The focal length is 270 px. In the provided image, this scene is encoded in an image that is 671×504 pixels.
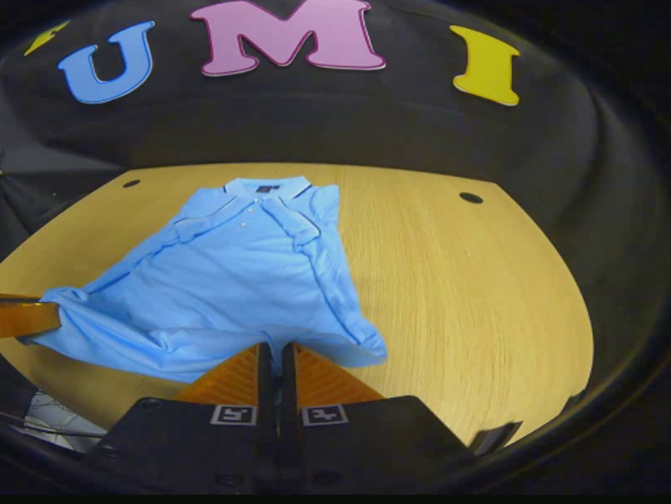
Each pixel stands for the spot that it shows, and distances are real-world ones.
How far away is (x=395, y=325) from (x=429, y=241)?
19.8 cm

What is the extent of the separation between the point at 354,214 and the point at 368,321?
0.813 feet

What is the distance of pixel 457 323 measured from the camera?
0.947ft

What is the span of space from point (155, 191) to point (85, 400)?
0.576 m

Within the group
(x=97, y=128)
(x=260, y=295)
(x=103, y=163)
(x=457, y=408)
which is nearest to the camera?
(x=457, y=408)

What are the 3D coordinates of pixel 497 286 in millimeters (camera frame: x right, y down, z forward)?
(250, 59, 343)

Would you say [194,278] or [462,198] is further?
[462,198]

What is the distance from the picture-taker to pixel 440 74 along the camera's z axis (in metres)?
0.409

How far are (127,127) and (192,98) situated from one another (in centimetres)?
22.4

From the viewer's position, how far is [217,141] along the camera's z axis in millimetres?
580

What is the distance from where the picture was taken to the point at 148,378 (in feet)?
0.577

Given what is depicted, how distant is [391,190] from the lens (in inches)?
21.74

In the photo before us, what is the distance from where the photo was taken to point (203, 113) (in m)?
0.506

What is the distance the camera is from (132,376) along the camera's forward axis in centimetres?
17.2

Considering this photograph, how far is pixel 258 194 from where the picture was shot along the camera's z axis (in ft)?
1.631

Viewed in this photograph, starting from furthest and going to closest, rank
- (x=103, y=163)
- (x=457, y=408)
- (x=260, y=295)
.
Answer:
(x=103, y=163) → (x=260, y=295) → (x=457, y=408)

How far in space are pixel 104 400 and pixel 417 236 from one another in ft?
1.614

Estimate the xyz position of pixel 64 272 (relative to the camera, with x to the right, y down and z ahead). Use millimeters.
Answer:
(-490, 52, 290)

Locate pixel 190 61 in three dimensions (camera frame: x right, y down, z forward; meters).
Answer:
(-0.289, -0.489, 0.375)

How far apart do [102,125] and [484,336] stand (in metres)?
0.965

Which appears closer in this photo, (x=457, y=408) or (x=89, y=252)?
(x=457, y=408)

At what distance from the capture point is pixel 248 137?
0.578 m

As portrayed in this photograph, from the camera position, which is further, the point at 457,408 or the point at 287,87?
the point at 287,87
